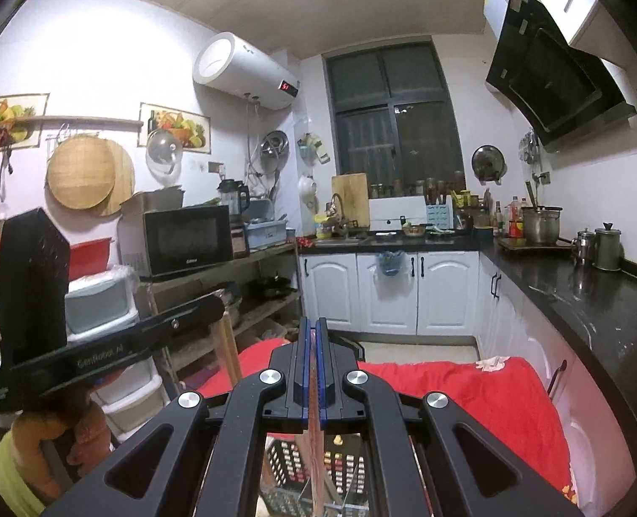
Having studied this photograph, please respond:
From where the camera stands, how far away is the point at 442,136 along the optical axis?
189.4cm

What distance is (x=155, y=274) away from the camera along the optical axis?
2.890ft

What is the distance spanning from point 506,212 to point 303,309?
69.30 inches

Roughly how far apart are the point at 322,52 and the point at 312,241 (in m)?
2.029

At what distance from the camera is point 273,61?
1.491 metres

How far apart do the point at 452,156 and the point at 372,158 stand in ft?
2.452

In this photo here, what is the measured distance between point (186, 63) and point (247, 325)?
1810mm

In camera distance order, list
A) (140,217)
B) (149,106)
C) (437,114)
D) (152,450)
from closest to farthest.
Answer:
(152,450) < (140,217) < (149,106) < (437,114)

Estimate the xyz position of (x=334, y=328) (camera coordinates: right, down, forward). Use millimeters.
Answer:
(126, 532, 1913)

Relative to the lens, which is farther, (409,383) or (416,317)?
(416,317)

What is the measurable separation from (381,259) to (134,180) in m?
1.527

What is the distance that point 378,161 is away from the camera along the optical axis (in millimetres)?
2233

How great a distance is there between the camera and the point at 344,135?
231.9 centimetres

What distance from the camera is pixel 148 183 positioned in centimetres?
116.4

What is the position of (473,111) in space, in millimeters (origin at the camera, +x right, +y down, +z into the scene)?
(1307, -1233, 1630)

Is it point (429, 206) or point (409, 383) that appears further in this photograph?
point (429, 206)

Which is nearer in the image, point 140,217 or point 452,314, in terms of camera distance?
point 140,217

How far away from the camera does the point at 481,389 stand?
423mm

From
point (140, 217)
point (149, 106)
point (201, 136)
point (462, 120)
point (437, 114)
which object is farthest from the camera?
point (437, 114)

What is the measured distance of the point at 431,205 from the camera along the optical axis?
6.422ft

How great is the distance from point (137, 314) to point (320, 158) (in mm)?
1988

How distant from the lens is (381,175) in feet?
7.283

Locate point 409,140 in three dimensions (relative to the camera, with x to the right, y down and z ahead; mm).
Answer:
(819, -1056, 2048)
